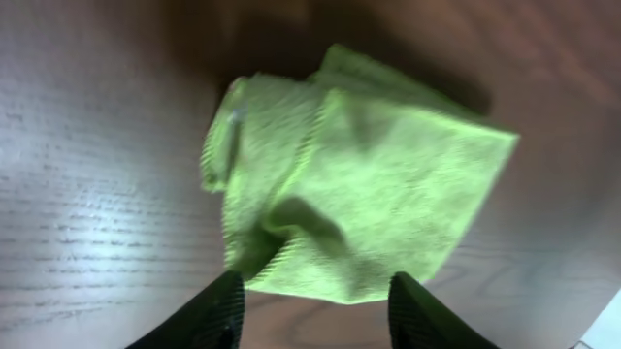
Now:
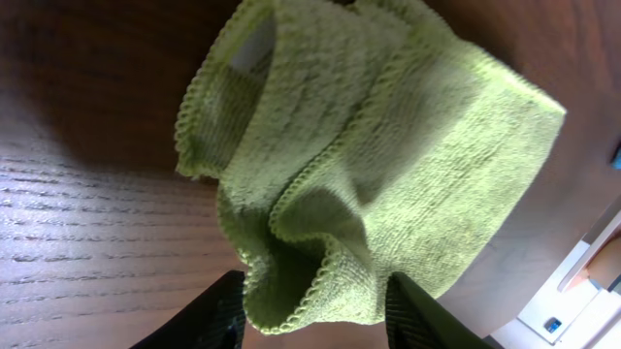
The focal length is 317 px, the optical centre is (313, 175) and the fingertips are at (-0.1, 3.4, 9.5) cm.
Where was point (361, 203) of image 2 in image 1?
[329, 207]
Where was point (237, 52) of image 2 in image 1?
[232, 113]
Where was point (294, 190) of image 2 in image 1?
[274, 196]
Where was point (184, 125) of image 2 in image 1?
[206, 158]
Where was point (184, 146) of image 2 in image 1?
[206, 172]
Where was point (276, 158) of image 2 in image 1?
[258, 175]
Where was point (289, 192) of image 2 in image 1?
[272, 197]
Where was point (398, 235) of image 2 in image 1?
[370, 234]
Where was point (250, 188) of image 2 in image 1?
[247, 196]
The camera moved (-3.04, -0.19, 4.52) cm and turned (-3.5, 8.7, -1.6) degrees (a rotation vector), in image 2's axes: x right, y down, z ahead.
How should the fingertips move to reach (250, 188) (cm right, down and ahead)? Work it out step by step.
Match in image 1: (247, 196)
Lens distortion: small
Corrected for the turn = (247, 196) rotated by (3.5, -8.7, 1.6) degrees = (195, 174)
Disparity in x = 195 - 250 = -55 px
Pixels from centre = 195 - 313 = -118 px
Depth = (focal length * move right - pixels from centre * move ahead) / disparity = (317 * (-3.04) - (-118) * 4.52) / (-55) = (-963.68 - (-533.36)) / (-55) = -430.32 / (-55) = 7.8 cm
Right of the camera = (x - centre x) * depth / focal length = (250 - 313) * 7.8 / 317 = -1.6 cm
Down from the camera = (y - centre y) * depth / focal length = (188 - 175) * 7.8 / 317 = 0.3 cm
From the fingertips = (right, down, depth) - fingertips = (-1.6, 0.3, 7.8) - (-0.1, 3.4, 9.5) = (-1.5, -3.1, -1.7) cm
If I closed now, would that point be between the fingertips? no
